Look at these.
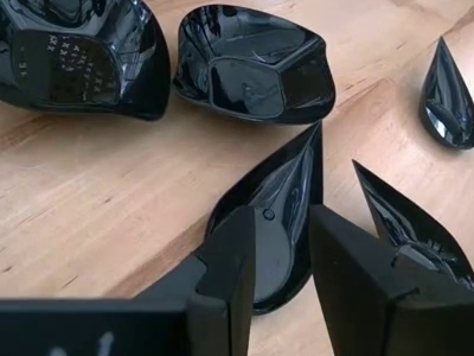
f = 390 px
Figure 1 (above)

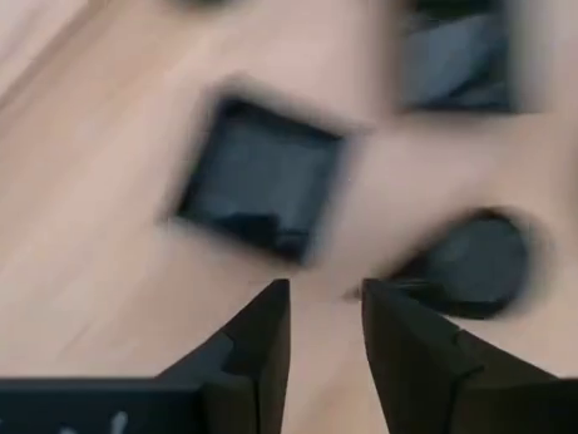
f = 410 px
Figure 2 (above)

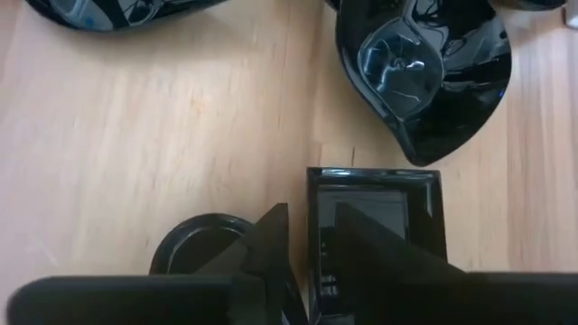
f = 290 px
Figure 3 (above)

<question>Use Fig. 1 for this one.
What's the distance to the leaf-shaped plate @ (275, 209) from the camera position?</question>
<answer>~173mm</answer>
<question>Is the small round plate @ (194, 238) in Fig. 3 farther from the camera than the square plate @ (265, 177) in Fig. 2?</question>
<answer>No</answer>
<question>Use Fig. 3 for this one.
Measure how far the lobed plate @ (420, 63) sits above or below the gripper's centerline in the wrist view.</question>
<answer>Up: 52mm</answer>
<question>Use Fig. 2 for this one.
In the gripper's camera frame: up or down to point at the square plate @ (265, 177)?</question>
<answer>Up</answer>
